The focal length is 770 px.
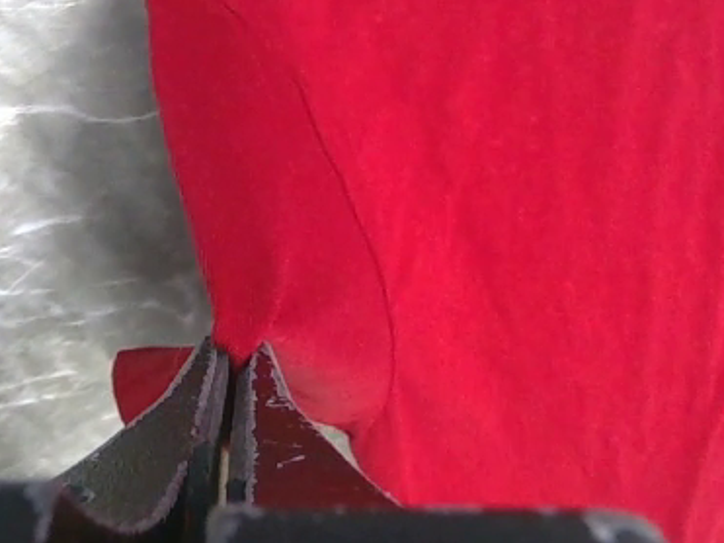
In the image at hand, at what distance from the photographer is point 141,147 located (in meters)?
0.299

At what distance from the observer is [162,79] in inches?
10.81

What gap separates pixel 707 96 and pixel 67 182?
0.994ft

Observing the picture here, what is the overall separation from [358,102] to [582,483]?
0.789 feet

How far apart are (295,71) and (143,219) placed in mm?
87

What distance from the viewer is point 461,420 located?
0.368 meters

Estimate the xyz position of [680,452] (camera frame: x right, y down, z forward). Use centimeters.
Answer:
(17.3, 9.9, 44.0)

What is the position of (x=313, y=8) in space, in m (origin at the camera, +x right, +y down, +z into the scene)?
(-0.019, -0.100, 0.288)

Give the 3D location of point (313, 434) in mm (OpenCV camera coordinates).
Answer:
(-6, 20, 95)

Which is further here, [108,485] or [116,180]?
[116,180]

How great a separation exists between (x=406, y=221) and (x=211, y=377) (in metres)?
0.220

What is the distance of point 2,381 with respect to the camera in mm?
296

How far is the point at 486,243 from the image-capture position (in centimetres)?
35.4

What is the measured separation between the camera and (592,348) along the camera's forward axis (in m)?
0.396

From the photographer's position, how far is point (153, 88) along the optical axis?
295 mm

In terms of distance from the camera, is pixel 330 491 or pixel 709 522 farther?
pixel 709 522

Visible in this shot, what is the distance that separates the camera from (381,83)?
310 millimetres

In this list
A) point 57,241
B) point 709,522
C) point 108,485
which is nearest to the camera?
point 108,485

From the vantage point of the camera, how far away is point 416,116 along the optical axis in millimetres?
321

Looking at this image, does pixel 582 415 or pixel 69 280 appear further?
pixel 582 415

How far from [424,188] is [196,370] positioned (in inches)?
8.81

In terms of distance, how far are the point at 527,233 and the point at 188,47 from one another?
17.7cm

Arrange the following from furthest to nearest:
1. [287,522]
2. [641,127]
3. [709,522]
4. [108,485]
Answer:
[709,522] → [641,127] → [108,485] → [287,522]
